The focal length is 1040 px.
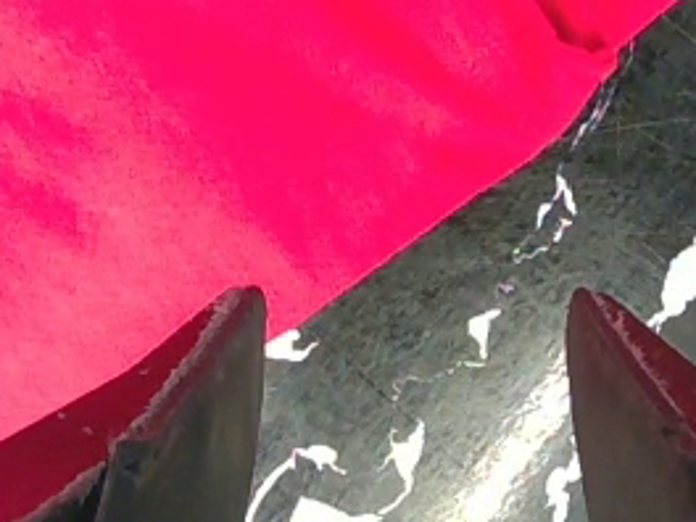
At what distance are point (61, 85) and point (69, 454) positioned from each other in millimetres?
118

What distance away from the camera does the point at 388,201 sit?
0.676 feet

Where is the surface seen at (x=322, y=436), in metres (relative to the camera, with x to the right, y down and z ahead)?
(-0.005, 0.040, 0.240)

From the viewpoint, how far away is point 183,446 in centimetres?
10.3

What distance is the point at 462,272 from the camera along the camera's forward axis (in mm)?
233

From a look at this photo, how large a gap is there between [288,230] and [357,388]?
0.050 metres

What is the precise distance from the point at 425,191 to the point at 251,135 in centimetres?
3.6

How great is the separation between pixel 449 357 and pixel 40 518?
16.9cm

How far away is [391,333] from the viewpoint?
23.5 centimetres

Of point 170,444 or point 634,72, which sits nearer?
point 170,444

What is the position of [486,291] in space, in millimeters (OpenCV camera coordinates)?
(32, 7, 234)

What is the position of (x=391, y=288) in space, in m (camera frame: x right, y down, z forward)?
(0.010, 0.006, 0.232)

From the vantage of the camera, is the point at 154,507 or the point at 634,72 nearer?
the point at 154,507

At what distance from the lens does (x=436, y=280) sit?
0.232 metres

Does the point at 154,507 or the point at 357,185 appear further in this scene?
the point at 357,185

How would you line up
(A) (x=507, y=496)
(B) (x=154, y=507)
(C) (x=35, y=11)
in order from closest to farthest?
(B) (x=154, y=507) → (C) (x=35, y=11) → (A) (x=507, y=496)

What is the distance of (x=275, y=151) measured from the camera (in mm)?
201

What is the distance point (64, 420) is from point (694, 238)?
0.172 m

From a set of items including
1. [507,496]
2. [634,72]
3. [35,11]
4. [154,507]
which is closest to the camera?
[154,507]

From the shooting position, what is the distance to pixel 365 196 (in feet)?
0.673

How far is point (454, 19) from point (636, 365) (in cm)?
10.3

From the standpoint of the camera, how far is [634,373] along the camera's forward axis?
0.109 m

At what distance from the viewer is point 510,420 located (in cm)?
24.2
